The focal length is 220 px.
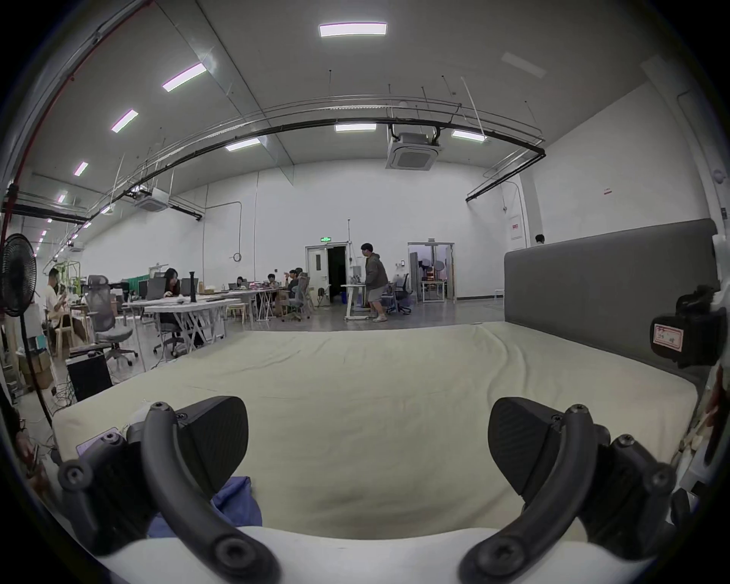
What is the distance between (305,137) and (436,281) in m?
6.456

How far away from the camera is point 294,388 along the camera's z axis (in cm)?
62.5

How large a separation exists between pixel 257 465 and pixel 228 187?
31.299 feet

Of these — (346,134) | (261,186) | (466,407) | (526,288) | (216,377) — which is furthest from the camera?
(261,186)

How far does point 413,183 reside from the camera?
704.2 cm

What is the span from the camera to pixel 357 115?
4366 mm

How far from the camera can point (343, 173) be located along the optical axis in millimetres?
6993

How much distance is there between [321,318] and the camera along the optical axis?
4.947 metres

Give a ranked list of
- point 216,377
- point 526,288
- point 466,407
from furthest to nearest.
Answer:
point 526,288, point 216,377, point 466,407

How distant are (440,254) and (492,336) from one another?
22.143ft

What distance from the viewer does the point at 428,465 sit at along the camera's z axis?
0.980 feet

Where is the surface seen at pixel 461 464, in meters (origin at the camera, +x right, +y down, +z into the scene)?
(0.171, 0.309, 0.283)

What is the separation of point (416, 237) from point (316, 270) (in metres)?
3.584

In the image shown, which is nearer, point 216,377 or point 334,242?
point 216,377

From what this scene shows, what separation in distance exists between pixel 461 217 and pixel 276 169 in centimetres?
711.4

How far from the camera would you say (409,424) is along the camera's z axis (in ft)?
1.423

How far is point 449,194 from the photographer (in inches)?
278.04

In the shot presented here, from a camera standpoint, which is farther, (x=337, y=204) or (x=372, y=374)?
(x=337, y=204)

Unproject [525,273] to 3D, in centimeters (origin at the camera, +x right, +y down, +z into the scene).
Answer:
(102.0, -12.5, 113.8)

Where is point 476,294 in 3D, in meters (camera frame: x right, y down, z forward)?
(4.112, 0.052, 7.320)

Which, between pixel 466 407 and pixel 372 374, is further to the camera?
pixel 372 374

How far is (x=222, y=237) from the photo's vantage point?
6.935m

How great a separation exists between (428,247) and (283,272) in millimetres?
5077
